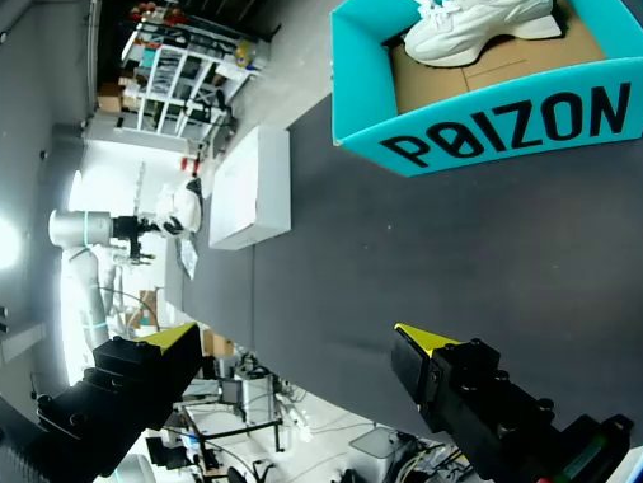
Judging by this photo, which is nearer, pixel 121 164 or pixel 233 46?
pixel 233 46

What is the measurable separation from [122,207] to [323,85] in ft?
13.057

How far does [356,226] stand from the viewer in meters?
0.498

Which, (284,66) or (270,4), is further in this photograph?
(270,4)

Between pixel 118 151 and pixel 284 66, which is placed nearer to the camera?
pixel 284 66

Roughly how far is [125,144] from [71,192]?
1.376 meters

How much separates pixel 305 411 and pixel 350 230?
1768 millimetres

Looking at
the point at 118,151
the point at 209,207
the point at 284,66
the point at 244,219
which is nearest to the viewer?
the point at 244,219

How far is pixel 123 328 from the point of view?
123.4 cm

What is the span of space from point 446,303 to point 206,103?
434.0cm

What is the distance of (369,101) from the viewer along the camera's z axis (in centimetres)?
37.3

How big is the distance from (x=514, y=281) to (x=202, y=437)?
2125 mm

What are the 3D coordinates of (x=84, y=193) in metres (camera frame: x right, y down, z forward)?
(-4.136, -0.816, 3.312)

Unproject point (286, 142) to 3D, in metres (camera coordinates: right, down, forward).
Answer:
(-0.093, -0.271, 0.703)

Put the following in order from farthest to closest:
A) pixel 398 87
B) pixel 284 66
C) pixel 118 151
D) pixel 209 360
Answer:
1. pixel 118 151
2. pixel 284 66
3. pixel 209 360
4. pixel 398 87

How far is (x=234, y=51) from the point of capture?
8.744 ft

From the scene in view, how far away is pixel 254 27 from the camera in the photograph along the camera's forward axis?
3458 mm

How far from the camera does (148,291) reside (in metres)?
3.586

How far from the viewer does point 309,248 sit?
23.87 inches

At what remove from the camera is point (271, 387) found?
76.83 inches

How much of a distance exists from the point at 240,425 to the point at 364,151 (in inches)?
106.01

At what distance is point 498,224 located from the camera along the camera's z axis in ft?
0.966

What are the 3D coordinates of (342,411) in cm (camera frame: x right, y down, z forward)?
(15.3, 106.9, 145.4)
